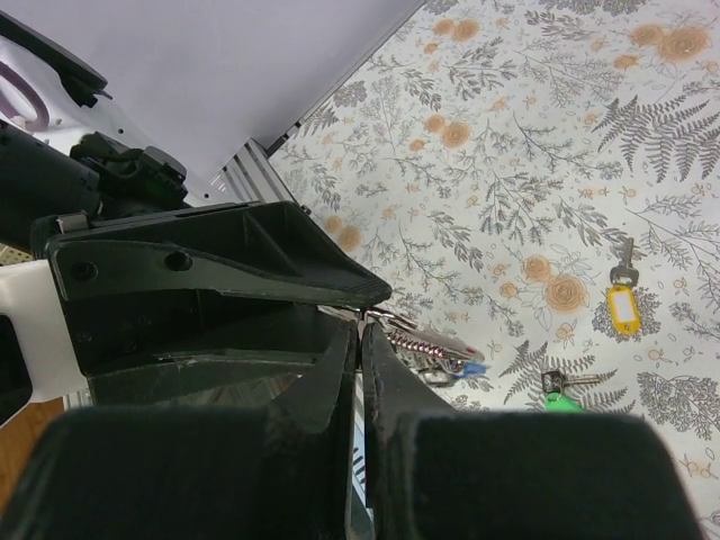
What's the range from the camera to the spot at pixel x=486, y=305 (mm)?
495 mm
hey which is further back, the spot at pixel x=593, y=235 or the spot at pixel x=72, y=441
the spot at pixel x=593, y=235
Next: the spot at pixel x=234, y=16 or the spot at pixel x=376, y=403, which is closer to the camera?
the spot at pixel x=376, y=403
Need depth of the spot at pixel x=429, y=135 from the camera. Use mm.
612 mm
